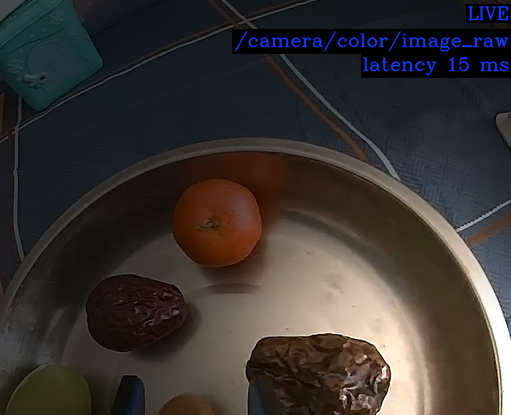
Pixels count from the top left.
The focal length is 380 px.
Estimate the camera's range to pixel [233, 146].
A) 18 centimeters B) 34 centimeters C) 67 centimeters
A
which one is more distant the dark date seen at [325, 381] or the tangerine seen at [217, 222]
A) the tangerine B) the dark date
A
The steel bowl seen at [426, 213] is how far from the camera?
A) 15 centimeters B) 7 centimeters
A
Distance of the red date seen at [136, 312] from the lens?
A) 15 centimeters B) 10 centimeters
A
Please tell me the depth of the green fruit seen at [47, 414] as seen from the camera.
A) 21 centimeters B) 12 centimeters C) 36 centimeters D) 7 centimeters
B
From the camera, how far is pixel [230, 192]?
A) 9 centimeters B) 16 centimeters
B
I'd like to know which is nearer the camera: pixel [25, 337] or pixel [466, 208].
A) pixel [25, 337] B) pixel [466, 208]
A
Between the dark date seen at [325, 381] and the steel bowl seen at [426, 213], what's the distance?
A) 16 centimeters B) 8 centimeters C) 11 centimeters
B
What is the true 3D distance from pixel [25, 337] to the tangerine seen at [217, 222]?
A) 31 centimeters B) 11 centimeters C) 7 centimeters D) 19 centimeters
B
